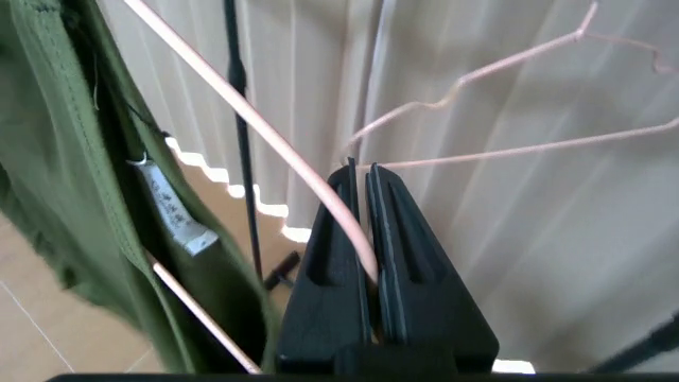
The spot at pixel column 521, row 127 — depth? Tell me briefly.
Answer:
Looks like 24.2 in.
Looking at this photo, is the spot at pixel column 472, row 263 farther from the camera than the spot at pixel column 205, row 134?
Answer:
No.
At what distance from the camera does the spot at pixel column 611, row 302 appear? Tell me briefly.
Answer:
Somewhere near 29.7 in.
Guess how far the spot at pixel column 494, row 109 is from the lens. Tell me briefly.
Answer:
I'd estimate 24.3 in.
